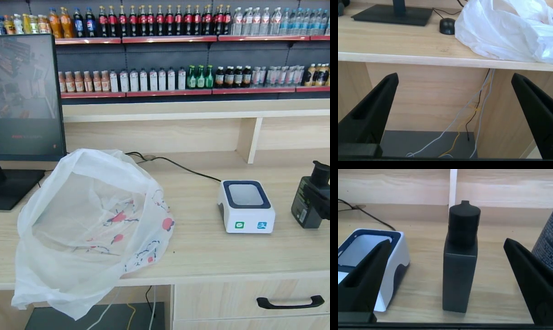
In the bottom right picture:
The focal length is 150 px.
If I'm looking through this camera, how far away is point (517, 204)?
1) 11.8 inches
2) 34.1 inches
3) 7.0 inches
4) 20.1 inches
4) 20.1 inches
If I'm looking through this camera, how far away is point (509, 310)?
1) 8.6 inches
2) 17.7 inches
1) 8.6 inches
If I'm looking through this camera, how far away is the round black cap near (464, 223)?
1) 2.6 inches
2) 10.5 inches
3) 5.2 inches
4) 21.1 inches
3) 5.2 inches
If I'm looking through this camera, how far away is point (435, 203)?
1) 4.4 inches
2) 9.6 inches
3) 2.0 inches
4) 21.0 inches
4) 21.0 inches
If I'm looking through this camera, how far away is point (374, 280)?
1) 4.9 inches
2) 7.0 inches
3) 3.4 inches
3) 3.4 inches
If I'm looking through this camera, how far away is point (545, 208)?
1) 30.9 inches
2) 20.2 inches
2) 20.2 inches
